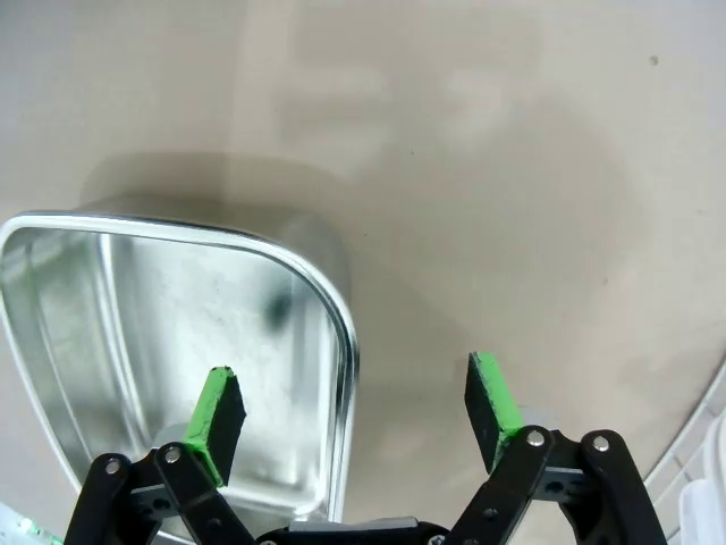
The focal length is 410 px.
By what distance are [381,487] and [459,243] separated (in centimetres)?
12.1

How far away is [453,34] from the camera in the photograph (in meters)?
0.114

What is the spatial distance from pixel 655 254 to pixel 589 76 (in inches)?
2.84

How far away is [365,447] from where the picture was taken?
0.171 meters

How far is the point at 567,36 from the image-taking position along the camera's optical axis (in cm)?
11.0

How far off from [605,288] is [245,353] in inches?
5.63

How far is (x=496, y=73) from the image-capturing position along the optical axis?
117 mm

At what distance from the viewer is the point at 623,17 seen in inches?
4.12

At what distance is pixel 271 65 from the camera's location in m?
0.121

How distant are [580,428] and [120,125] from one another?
23.1 centimetres

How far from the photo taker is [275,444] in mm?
179

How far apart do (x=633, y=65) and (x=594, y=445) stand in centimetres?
12.6

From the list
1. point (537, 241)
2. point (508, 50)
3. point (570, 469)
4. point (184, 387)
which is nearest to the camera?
point (570, 469)

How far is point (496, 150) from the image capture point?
12.6 centimetres

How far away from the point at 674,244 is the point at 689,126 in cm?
4.7

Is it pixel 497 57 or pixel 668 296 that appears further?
pixel 668 296

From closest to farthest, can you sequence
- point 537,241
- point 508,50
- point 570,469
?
point 570,469, point 508,50, point 537,241

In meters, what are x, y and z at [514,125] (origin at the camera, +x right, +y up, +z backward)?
(0.048, 0.050, -0.123)

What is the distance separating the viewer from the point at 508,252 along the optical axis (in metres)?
0.137

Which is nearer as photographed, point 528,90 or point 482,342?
point 528,90

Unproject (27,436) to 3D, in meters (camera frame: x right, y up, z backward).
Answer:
(-0.248, -0.114, -0.211)

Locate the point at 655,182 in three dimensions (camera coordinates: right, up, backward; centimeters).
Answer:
(10.7, 3.6, -12.4)

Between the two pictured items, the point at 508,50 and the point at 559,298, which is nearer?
the point at 508,50
